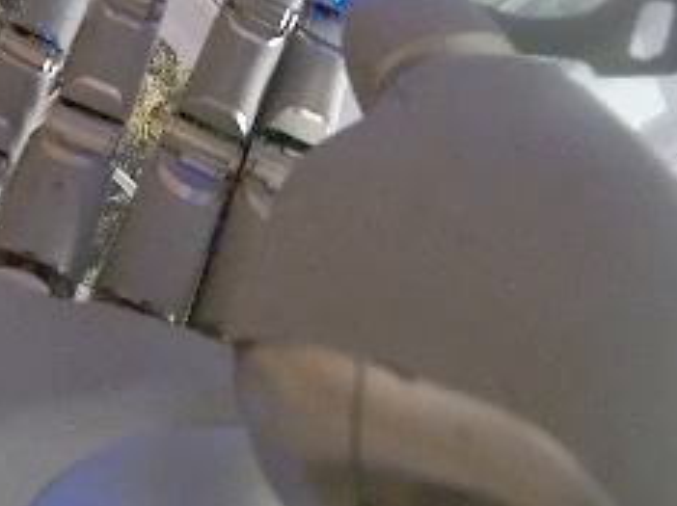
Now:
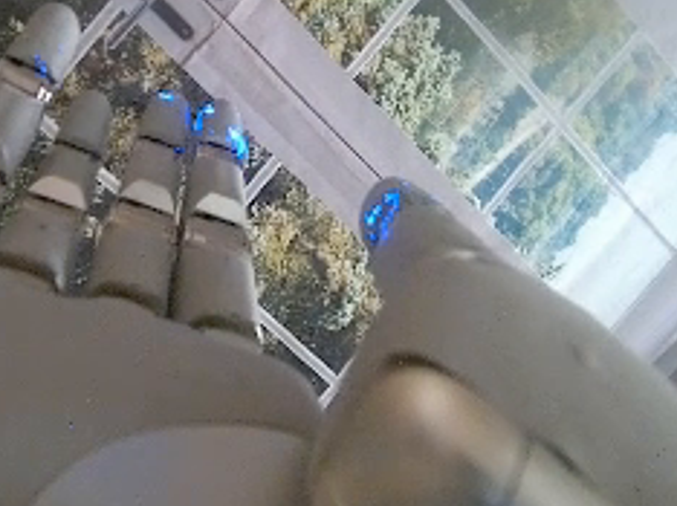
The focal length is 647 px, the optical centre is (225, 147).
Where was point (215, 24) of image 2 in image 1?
out of view
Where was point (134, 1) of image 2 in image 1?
out of view
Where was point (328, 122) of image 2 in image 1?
out of view
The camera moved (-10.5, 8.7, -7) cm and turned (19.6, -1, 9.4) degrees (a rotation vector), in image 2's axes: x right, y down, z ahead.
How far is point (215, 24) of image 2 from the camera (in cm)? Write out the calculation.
In image 1: out of view, so can't triangulate
Depth by eye ≈ 57.1 cm
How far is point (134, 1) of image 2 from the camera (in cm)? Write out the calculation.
In image 1: out of view, so can't triangulate
Depth by eye ≈ 55.7 cm
